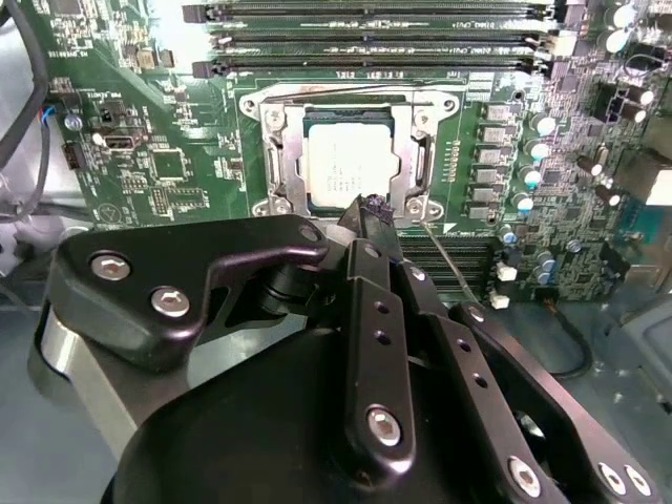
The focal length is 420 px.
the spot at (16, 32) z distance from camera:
19.3 cm
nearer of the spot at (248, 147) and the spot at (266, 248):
The spot at (266, 248)
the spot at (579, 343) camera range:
22.3 cm
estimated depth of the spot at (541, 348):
22.7 cm
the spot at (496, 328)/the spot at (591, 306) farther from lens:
The spot at (591, 306)
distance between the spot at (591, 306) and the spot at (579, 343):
4.4 cm
